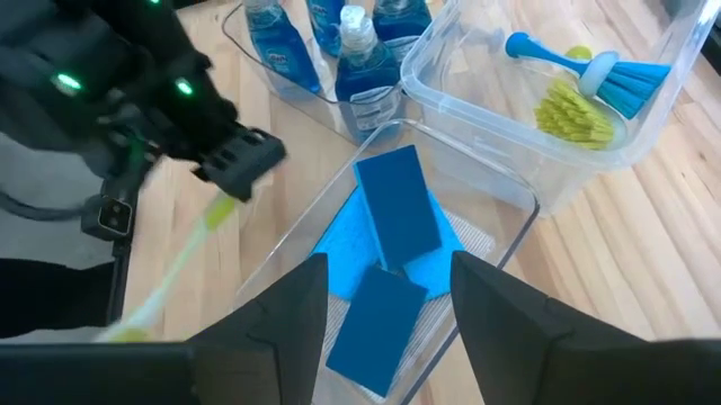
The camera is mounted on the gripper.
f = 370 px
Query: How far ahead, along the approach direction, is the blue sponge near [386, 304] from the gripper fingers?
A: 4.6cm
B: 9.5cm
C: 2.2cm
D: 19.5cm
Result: D
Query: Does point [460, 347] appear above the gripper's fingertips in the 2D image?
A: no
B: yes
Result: A
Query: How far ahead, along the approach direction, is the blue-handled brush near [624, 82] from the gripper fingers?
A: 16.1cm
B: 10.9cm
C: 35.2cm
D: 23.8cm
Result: A
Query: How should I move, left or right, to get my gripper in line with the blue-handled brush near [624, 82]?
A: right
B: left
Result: A
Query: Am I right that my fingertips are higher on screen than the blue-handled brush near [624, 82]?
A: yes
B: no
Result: B
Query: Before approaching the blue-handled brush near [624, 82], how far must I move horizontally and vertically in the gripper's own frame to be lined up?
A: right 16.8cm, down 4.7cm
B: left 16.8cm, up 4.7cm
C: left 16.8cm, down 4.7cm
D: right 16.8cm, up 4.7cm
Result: D
